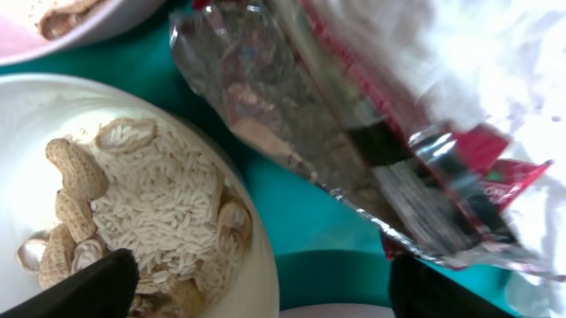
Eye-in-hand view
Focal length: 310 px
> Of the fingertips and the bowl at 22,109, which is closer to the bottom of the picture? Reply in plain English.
The fingertips are nearer the bottom of the picture than the bowl at 22,109.
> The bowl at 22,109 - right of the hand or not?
No
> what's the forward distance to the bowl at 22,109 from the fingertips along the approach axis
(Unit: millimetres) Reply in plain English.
Only counting the approach direction, the bowl at 22,109 is forward of the fingertip plane by 17 millimetres.
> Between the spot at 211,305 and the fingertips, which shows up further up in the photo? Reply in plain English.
The fingertips are further up in the photo.
